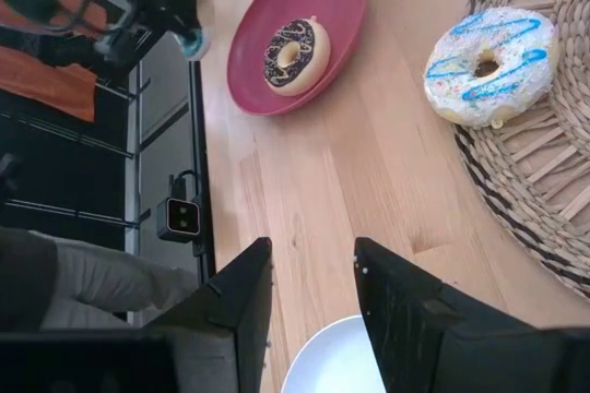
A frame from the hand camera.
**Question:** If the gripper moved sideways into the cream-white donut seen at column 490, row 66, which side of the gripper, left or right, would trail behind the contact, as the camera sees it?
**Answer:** Left.

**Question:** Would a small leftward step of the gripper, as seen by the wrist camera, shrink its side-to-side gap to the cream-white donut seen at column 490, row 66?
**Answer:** No.

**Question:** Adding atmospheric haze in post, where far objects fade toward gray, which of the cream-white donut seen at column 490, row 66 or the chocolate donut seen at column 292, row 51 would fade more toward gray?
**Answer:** The chocolate donut.

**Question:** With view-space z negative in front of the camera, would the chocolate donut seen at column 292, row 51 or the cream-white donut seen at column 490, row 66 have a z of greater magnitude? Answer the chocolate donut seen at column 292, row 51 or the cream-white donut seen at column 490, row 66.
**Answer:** The chocolate donut.

